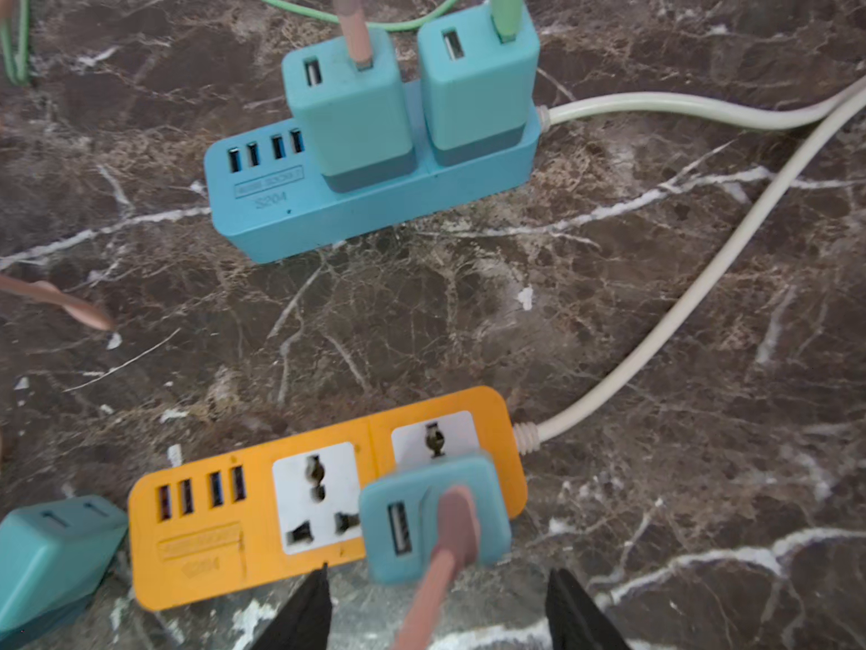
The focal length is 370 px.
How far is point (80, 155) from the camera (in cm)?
22.3
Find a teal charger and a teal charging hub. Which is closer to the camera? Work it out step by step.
Teal charger: pixel (478, 71), depth ≈ 12.9 cm
Teal charging hub: pixel (281, 214), depth ≈ 17.3 cm
Depths: 12.9 < 17.3
Closer to the camera: teal charger
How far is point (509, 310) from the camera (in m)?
0.190
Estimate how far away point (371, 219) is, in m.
0.192
